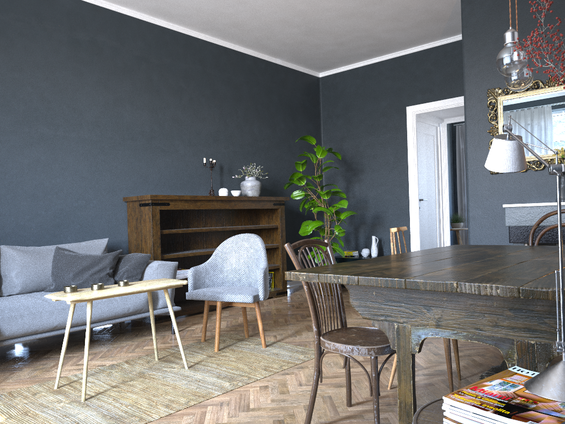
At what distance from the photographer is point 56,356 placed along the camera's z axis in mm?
3449

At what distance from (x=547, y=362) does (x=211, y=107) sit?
4.74 metres

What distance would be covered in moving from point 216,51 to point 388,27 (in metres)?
1.96

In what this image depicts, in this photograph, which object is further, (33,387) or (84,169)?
(84,169)

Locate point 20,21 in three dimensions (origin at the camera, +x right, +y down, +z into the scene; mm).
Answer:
(-2149, -1625, 4016)

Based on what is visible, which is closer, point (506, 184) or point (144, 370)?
point (144, 370)

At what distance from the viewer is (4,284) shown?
11.9 feet

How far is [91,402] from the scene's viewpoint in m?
2.52

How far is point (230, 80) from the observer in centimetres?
578

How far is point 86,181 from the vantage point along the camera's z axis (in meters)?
4.41

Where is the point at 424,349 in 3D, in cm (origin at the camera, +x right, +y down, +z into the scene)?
(96, 88, 332)

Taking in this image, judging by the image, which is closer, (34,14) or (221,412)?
(221,412)

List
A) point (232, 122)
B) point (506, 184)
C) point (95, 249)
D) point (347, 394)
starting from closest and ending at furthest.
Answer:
1. point (347, 394)
2. point (95, 249)
3. point (506, 184)
4. point (232, 122)

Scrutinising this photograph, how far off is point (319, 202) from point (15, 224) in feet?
10.5

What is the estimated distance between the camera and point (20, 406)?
98.6 inches

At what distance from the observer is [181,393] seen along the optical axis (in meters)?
2.61

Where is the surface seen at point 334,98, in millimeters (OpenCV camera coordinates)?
(740, -1721, 6947)

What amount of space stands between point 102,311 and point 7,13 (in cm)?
253

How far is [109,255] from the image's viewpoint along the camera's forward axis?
3.81 meters

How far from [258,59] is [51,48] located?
2631 millimetres

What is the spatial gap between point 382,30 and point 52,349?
15.1ft

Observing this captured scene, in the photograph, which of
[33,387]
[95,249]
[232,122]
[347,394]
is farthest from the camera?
[232,122]

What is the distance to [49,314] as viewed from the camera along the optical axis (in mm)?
3215
